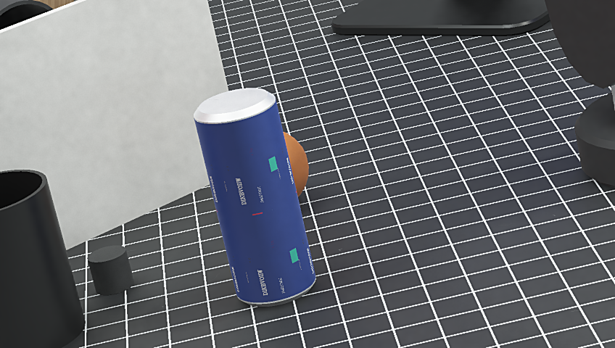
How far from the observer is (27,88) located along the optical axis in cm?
144.2

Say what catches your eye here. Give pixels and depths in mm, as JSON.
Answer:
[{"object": "can", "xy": [255, 196], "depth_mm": 1279}]

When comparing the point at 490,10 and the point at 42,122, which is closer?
the point at 42,122

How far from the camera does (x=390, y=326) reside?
124.3 centimetres

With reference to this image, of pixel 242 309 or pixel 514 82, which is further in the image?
pixel 514 82

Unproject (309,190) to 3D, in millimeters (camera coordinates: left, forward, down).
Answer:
(-1, 1493, 12)

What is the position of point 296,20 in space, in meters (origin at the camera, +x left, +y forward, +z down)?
(0.010, 1.927, -0.145)

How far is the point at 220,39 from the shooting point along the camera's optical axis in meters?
1.921

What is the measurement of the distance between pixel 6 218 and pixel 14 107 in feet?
0.580

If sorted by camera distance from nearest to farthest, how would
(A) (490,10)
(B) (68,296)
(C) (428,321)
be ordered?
(C) (428,321), (B) (68,296), (A) (490,10)

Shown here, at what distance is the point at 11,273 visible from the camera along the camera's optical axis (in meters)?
1.289

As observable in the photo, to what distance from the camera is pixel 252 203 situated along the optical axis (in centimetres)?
128.0

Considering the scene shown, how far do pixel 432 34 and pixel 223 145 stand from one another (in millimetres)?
553

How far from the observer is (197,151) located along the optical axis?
1.539 meters

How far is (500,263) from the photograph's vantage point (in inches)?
51.08

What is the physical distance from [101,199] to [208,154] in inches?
9.18

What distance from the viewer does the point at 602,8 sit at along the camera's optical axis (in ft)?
4.336

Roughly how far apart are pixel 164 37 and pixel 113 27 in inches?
1.77
